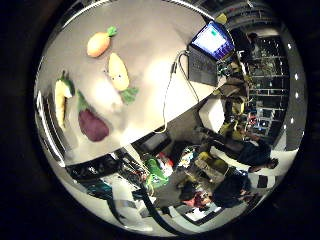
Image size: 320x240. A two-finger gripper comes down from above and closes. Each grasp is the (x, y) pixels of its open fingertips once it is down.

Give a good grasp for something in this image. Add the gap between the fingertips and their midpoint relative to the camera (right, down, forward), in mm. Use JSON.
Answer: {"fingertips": [[110, 84], [129, 71]], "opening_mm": 90, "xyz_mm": [-189, -86, 245]}

